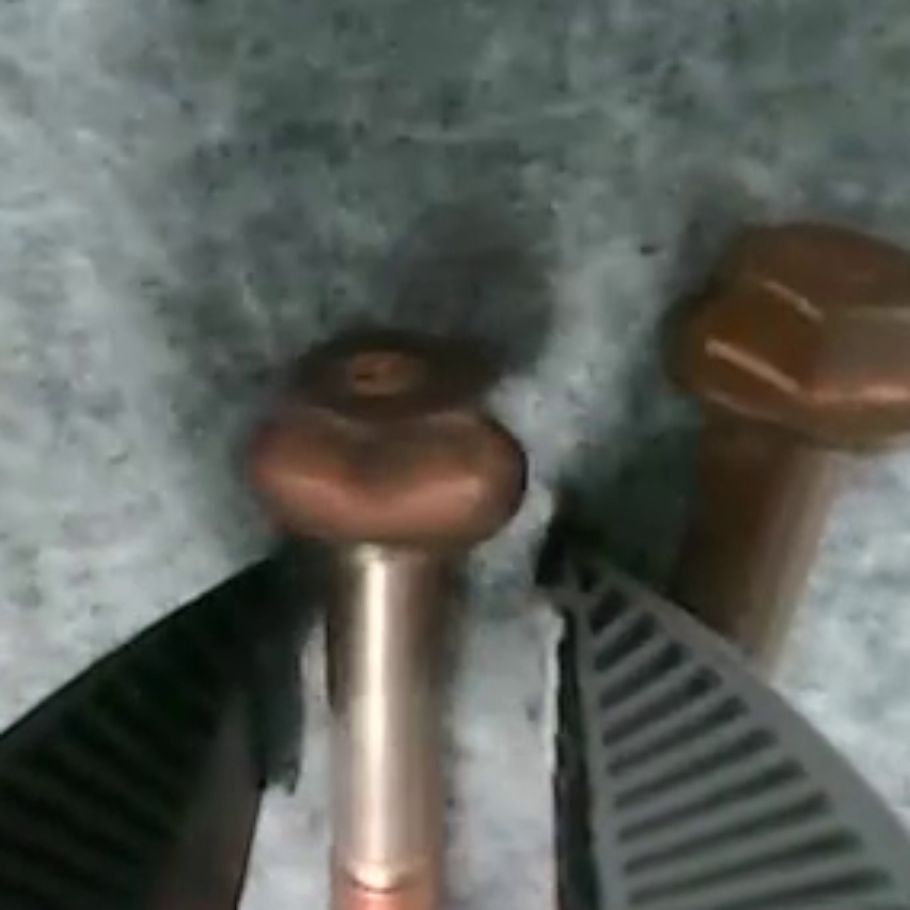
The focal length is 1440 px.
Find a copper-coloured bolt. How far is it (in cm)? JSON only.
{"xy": [805, 341], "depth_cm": 9.8}
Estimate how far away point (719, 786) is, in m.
0.093
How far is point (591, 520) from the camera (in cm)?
11.6
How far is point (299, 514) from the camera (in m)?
0.102
